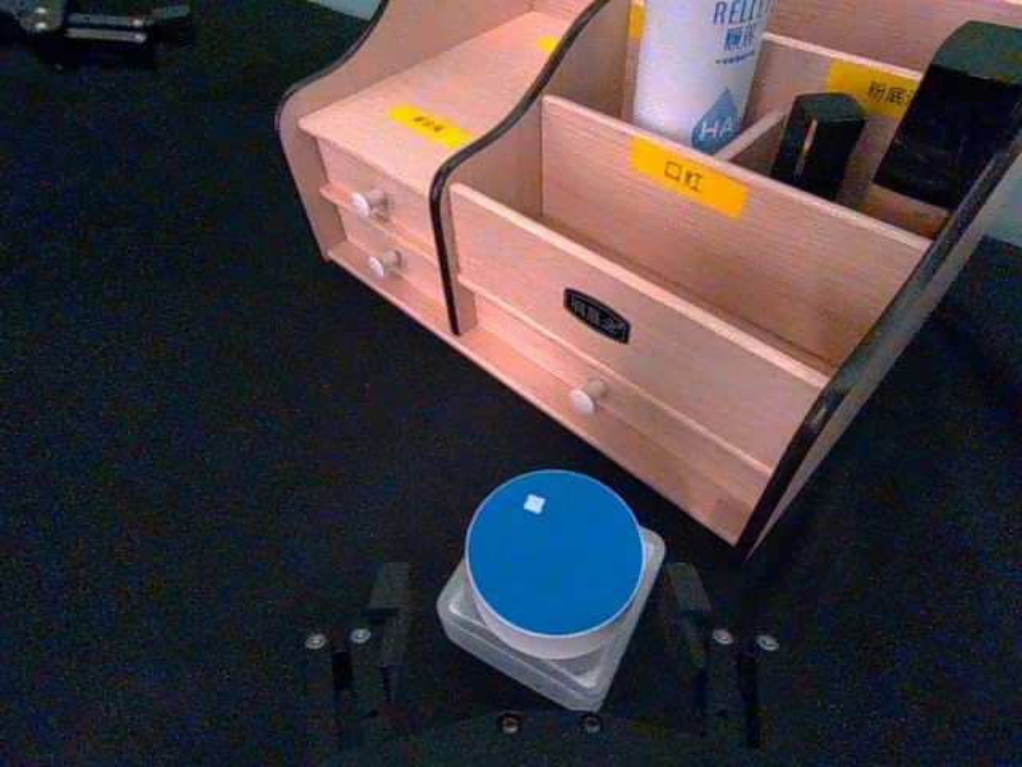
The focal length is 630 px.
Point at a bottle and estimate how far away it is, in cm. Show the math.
Pixel: (700, 43)
Edge pixels: (639, 65), (752, 78)
Apparent span = √((752 - 639)² + (78 - 65)²) = 114 px
Actual span ≈ 4.2 cm
Distance from the camera = focal length × actual span / apparent span = 630 × 4.2 / 114 = 23.2 cm
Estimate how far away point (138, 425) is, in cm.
29.7
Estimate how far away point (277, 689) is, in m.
0.219
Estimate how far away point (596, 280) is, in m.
0.220
